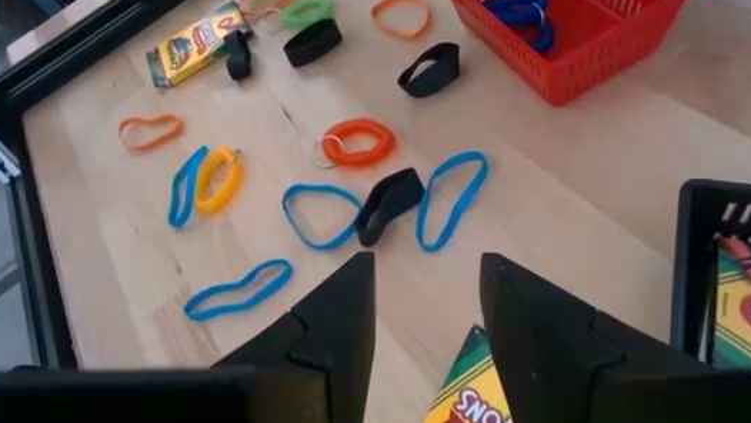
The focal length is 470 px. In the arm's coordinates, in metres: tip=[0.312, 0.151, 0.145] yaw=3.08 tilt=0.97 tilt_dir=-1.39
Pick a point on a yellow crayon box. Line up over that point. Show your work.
Yellow crayon box: at (471, 403)
Going straight down, the gripper lands at: (510, 389)
Gap right in the image ≈ -0.019 m
Gap up in the image ≈ -0.008 m
Image right, in the arm's axes = (cos(yaw), sin(yaw)) = (cos(3.08), sin(3.08)) = (-0.998, 0.062)
Image up, in the arm's axes = (-sin(yaw), cos(yaw)) = (-0.062, -0.998)
Move = gap right · image right + gap up · image up = -0.019 · (-0.998, 0.062) + (-0.008) · (-0.062, -0.998) = (0.019, 0.007) m
New position = tip + move = (0.312, 0.151) + (0.019, 0.007) = (0.331, 0.158) m
Distance to move = √(0.019² + 0.007²) = 0.02025 m
Lined up before moving (within 0.02 m)? 0.02025 ≥ 0.02, so no
